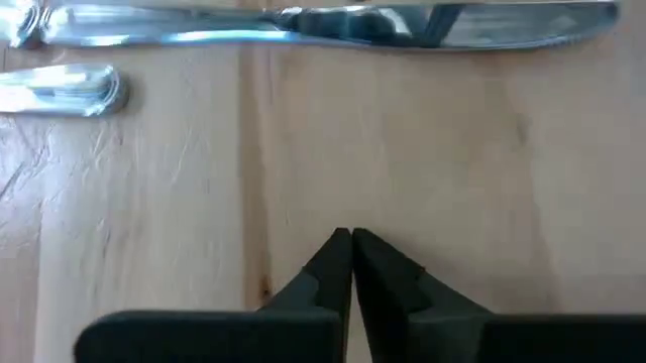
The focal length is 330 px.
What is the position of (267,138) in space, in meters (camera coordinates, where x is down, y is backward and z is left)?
(-0.017, -0.118, 0.021)

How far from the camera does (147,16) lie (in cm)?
12.8

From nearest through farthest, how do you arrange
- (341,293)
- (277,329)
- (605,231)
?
(277,329) → (341,293) → (605,231)

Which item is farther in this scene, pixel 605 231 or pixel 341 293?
pixel 605 231

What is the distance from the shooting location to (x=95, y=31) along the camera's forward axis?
0.425 ft

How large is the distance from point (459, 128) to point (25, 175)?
0.16 meters

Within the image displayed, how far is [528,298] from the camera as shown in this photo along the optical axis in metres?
0.10

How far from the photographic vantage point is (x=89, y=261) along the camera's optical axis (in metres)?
0.12

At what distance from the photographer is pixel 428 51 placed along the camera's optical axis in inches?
4.63

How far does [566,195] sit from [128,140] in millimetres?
155

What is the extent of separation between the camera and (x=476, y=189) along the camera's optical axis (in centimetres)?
10.8

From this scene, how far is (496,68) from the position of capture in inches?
4.53

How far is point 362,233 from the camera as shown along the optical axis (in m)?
0.10

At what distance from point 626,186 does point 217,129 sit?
5.48 inches

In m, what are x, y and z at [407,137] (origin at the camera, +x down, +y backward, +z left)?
(-0.016, -0.113, -0.028)

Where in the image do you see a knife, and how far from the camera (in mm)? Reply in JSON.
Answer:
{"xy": [323, 24], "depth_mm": 120}

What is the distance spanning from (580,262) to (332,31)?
0.371ft
